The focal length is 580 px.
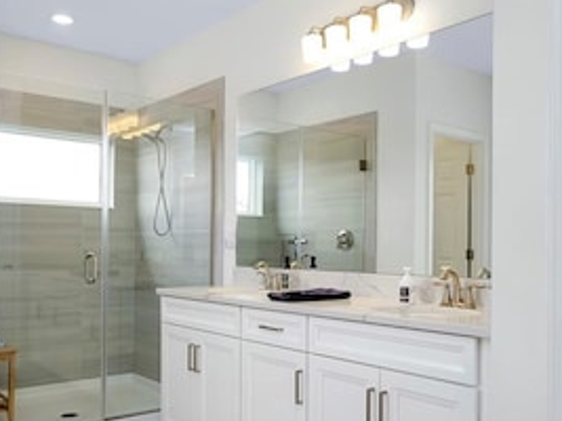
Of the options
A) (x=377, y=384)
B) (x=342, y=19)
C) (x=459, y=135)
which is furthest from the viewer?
(x=342, y=19)

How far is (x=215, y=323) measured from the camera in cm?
291

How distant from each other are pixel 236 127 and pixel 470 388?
7.92 ft

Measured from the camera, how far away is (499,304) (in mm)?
1690

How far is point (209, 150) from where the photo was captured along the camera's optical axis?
399 centimetres

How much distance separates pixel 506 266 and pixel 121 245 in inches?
116

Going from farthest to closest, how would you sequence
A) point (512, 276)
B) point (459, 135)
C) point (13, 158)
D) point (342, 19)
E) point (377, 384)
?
point (13, 158) → point (342, 19) → point (459, 135) → point (377, 384) → point (512, 276)

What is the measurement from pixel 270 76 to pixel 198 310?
1.46m

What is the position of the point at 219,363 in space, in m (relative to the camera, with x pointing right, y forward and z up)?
(-0.31, 2.87, -0.78)

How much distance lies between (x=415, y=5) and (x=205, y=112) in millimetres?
1749

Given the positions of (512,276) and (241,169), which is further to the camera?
(241,169)

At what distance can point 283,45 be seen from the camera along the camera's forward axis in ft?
11.4

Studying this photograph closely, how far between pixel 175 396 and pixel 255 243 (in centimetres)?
105

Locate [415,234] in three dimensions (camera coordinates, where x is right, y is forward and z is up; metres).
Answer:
(0.63, 2.73, -0.12)

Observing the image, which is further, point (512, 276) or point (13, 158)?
point (13, 158)

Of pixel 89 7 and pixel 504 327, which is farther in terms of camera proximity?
pixel 89 7

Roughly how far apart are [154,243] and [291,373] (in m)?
2.03

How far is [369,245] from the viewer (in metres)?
2.98

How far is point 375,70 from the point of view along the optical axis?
9.72 ft

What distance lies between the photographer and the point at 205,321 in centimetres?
299

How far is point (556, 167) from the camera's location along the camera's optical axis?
158 centimetres

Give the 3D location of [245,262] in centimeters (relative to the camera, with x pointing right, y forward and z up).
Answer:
(-23, 369, -34)

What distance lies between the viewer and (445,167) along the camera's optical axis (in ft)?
8.52
